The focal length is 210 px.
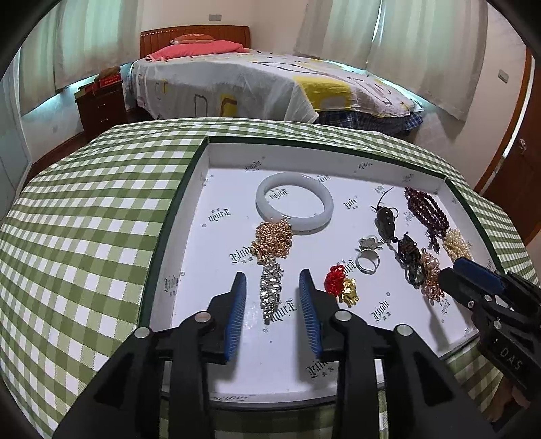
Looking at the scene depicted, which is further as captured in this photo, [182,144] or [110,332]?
[182,144]

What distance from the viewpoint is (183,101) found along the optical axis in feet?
2.23

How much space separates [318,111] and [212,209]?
402 millimetres

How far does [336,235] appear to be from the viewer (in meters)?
0.17

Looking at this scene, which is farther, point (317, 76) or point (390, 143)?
point (317, 76)

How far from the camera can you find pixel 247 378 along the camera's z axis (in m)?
0.09

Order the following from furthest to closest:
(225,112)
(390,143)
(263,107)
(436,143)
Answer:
(436,143) → (225,112) → (263,107) → (390,143)

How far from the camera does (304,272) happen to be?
0.12 meters

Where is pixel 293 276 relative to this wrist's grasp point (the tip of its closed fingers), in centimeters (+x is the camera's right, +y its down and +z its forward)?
(1.4, -0.1, 0.7)

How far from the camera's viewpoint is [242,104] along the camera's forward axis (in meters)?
0.48

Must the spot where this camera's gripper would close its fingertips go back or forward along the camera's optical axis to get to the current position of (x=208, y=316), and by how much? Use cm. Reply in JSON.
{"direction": "back", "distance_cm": 5.4}

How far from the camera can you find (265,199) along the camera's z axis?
17.3 cm

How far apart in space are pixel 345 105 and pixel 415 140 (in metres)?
1.30

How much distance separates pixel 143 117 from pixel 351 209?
2070 millimetres

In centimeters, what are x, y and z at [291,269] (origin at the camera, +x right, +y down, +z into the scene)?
(1.2, 3.0, 14.1)

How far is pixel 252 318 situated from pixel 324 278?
0.06 m

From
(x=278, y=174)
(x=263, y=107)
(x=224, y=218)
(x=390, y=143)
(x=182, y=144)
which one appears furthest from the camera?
(x=263, y=107)

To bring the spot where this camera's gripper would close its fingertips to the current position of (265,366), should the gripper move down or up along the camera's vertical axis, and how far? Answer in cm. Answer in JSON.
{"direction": "down", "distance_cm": 4.4}

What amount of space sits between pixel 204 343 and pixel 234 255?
0.266 feet

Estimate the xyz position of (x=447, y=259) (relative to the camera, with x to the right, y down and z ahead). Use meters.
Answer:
(0.187, 0.037, 0.163)

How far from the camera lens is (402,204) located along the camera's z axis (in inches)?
8.25

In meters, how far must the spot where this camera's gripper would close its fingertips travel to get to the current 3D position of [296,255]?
0.03

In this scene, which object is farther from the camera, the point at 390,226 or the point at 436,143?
the point at 436,143

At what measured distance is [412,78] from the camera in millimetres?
954

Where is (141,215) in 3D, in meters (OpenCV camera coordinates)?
(-0.117, -0.010, 0.157)

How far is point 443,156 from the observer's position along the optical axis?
1.16 m

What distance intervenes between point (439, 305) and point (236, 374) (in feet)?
0.56
